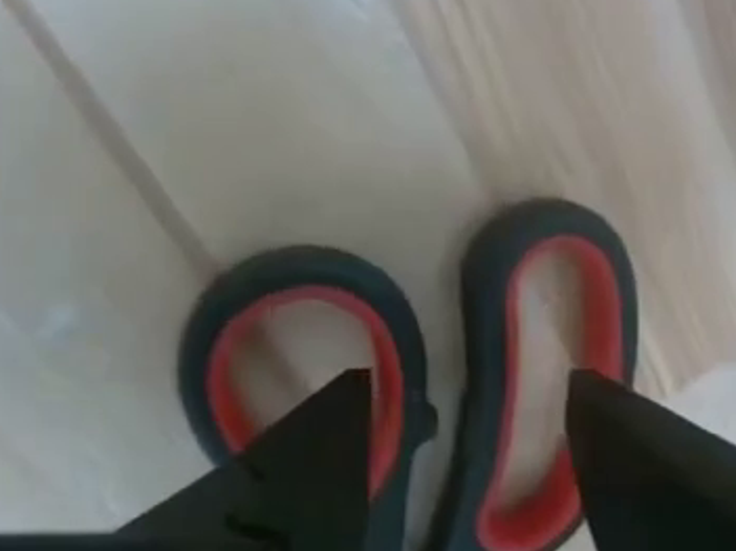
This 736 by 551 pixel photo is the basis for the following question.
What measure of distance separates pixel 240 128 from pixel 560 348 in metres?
0.067

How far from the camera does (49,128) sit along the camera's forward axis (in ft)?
0.321

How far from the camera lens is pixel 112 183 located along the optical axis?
10.2 centimetres

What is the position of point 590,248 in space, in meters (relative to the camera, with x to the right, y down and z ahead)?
(0.038, -0.005, 0.114)

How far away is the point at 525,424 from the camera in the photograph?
0.408ft

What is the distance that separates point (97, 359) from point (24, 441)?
1.8 cm

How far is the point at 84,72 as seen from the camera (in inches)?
3.80

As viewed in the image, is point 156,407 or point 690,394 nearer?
point 156,407

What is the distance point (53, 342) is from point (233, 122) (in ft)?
0.144

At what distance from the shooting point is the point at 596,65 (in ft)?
0.360

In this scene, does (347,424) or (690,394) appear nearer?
(347,424)

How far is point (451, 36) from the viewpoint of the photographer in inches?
4.10

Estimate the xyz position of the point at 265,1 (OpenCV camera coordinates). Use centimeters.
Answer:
(-1.4, -3.9, 9.8)

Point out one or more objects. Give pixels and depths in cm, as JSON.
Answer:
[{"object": "red-handled scissors", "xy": [542, 369], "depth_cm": 12.2}]

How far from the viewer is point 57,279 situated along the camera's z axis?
105 millimetres

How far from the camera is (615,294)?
118 mm

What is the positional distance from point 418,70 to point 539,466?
0.250 ft

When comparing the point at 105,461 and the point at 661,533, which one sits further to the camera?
the point at 105,461
